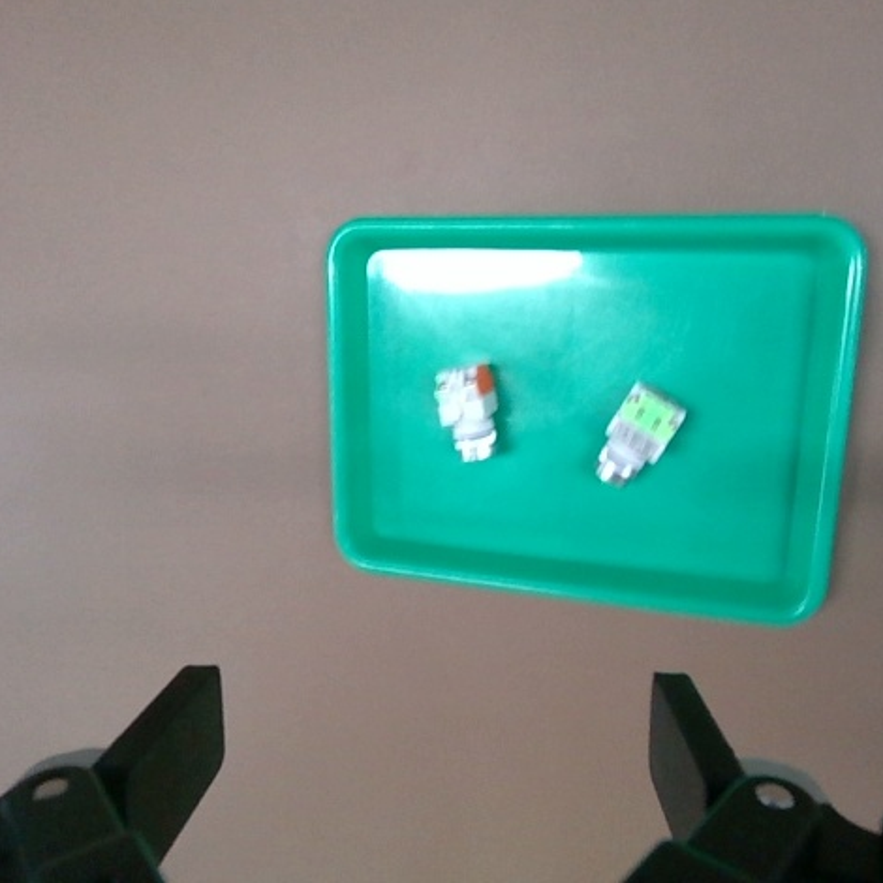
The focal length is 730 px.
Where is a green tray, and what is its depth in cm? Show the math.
Location: (726, 310)
Edge pixels: (333, 419), (846, 419)
Span in the image = 846 - 333 = 513 px
Actual span ~ 33.6 cm
Depth = focal length * actual span / span in the image = 730 * 33.6 / 513 = 47.8 cm
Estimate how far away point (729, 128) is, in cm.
43.6
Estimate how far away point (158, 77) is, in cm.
52.9
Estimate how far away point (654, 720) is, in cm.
14.8
